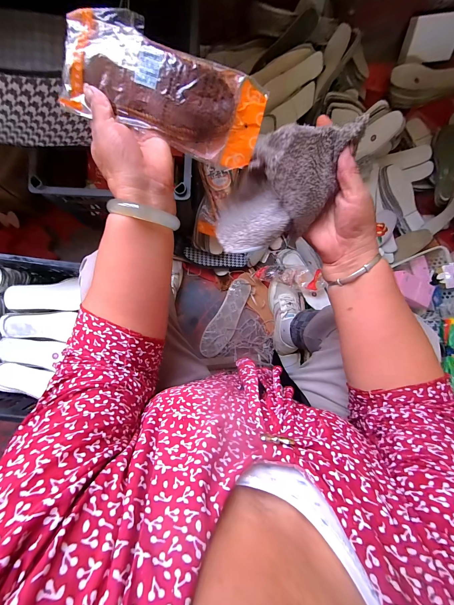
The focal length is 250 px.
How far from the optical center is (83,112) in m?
0.261

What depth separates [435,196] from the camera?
822mm

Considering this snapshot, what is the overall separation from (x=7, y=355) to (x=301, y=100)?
1.022m

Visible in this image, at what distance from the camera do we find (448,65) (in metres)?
0.869

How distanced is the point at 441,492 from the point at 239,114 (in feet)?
1.250

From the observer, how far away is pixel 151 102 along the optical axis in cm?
25.2

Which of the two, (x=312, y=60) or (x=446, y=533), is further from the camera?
(x=312, y=60)

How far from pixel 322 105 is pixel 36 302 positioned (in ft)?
3.072

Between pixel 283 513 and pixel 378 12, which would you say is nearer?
pixel 283 513

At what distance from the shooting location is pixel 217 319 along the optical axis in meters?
0.802

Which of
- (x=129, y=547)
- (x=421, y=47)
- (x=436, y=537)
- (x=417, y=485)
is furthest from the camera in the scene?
(x=421, y=47)

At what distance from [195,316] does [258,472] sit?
0.617 metres

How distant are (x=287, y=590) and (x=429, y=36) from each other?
1294 mm

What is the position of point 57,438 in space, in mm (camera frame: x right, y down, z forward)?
(-129, 103, 179)

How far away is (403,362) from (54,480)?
1.086ft

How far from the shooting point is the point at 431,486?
204mm

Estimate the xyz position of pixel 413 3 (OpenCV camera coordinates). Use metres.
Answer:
(0.544, -0.880, 0.811)

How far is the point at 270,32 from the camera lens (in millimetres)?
728

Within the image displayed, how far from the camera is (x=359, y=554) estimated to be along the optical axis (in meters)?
0.151

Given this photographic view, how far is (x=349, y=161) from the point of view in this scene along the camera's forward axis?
269mm

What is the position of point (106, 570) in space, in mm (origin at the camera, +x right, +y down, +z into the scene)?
(-64, 143, 125)

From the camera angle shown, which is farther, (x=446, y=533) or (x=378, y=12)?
(x=378, y=12)

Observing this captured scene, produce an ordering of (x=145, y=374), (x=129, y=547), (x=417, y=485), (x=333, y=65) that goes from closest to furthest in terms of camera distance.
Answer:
1. (x=129, y=547)
2. (x=417, y=485)
3. (x=145, y=374)
4. (x=333, y=65)
